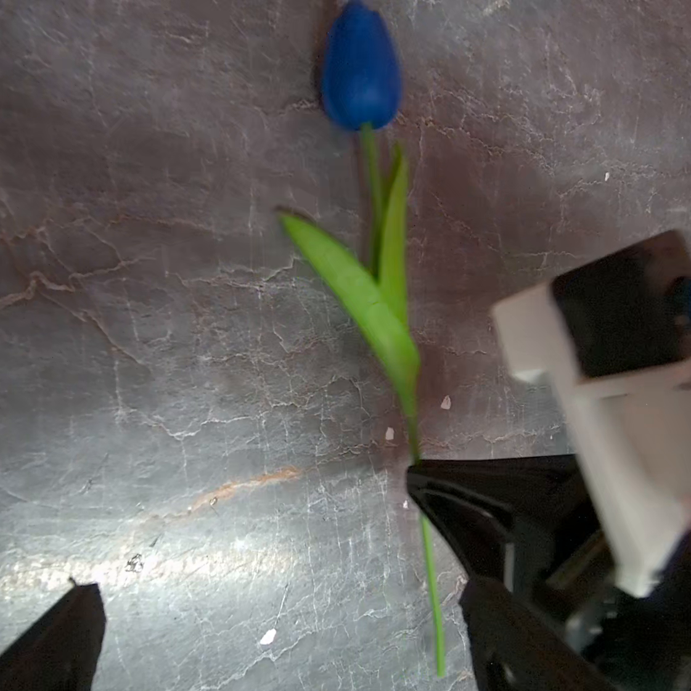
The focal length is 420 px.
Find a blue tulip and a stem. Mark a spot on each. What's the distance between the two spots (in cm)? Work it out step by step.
Blue tulip: at (360, 68), depth ≈ 17.9 cm
Stem: at (365, 129), depth ≈ 19.9 cm
Difference in the image plane ≈ 1.5 cm
Depth difference = 19.9 - 17.9 = 2.0 cm
Total distance = √(difference in the image plane² + depth difference²) = √(1.5² + 2.0²) = 2.5 cm
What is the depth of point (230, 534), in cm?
19.0
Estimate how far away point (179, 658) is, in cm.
18.2
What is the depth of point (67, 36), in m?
0.145
